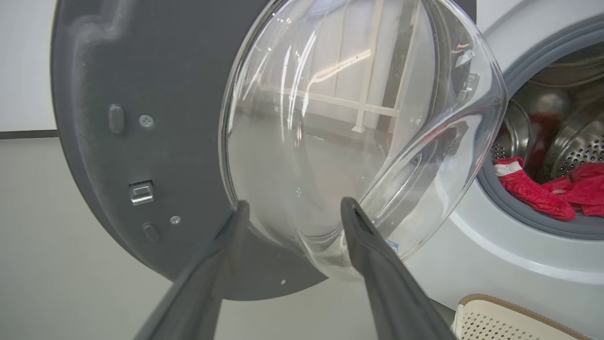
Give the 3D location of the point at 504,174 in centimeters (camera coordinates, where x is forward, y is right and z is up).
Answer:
(42.8, 38.8, -1.6)

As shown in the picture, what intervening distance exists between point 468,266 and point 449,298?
109mm

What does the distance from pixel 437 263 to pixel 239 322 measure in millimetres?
433

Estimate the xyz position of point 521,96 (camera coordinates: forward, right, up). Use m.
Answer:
(0.544, 0.544, 0.173)

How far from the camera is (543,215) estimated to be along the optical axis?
36.7 centimetres

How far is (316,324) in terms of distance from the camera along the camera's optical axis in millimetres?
485

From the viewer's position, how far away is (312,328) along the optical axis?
47.8cm

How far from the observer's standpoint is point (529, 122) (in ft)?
1.826

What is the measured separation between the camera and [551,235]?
1.206 feet

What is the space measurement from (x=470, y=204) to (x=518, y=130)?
334 mm

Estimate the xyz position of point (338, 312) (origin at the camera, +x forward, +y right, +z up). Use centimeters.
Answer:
(51.2, 8.5, -32.6)

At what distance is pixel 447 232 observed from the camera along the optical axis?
44.8cm

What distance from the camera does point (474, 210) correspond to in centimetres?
42.3

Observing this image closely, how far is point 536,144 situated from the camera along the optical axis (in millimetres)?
562

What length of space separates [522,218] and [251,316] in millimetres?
547

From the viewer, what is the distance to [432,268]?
1.634 ft

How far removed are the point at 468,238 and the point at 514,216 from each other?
0.084 m

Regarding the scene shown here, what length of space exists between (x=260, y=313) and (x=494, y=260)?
475 mm
